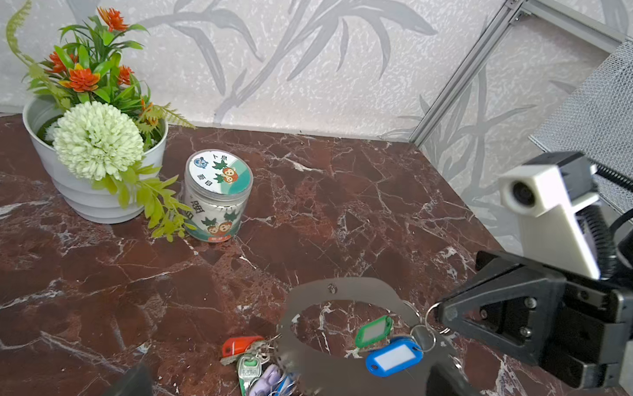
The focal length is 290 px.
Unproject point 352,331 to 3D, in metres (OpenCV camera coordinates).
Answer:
(0.048, 0.170, 0.393)

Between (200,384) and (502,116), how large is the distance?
83.0 cm

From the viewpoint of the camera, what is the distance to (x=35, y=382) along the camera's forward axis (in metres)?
0.225

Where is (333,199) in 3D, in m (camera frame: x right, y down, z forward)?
(0.030, 0.004, 0.564)

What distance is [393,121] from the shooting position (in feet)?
2.818

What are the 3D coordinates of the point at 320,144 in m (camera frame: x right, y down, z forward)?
(0.007, -0.111, 0.677)

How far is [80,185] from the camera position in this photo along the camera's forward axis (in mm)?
279

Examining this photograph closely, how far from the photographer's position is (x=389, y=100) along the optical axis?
0.797 meters

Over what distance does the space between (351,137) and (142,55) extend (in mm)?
487

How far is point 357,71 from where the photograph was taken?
2.256 feet

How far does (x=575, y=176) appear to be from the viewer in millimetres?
224

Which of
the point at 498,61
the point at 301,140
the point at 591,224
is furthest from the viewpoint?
the point at 498,61

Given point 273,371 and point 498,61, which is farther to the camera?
point 498,61

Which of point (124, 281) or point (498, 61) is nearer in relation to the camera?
point (124, 281)

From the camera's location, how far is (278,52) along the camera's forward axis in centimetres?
57.0

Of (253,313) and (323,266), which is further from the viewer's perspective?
(323,266)

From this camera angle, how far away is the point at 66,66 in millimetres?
257

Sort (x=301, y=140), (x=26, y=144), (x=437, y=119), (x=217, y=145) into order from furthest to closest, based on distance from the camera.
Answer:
(x=437, y=119) > (x=301, y=140) > (x=217, y=145) > (x=26, y=144)

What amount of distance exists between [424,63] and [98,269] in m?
0.783

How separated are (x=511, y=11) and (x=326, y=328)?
77.3 centimetres

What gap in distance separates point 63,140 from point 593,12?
35.14 inches

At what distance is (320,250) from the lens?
1.527 ft

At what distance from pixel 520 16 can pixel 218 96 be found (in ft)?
2.299
